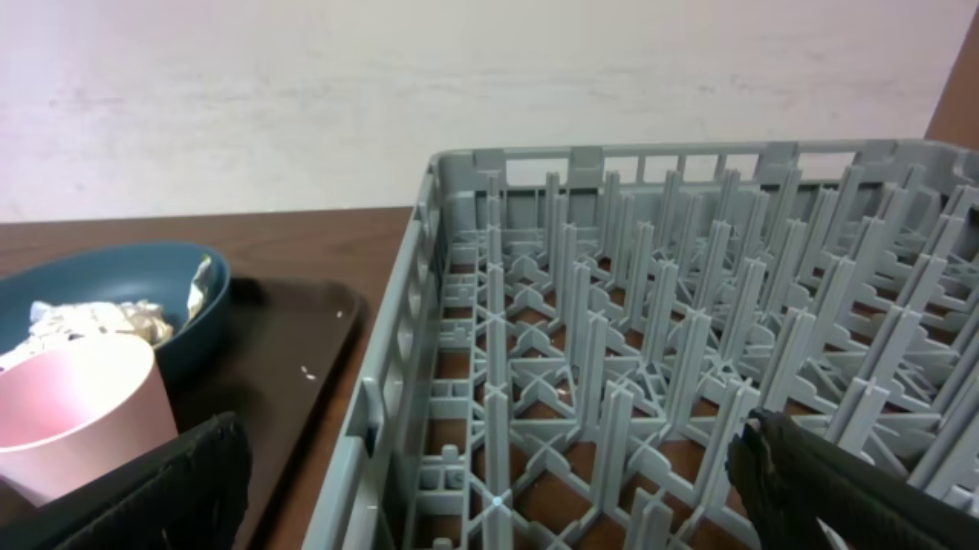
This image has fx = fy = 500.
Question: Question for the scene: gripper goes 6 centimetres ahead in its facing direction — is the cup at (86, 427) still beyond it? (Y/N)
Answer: Y

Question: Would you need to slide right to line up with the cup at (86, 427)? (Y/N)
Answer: N

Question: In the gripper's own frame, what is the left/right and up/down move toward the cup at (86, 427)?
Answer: left 17.0 centimetres / down 7.5 centimetres

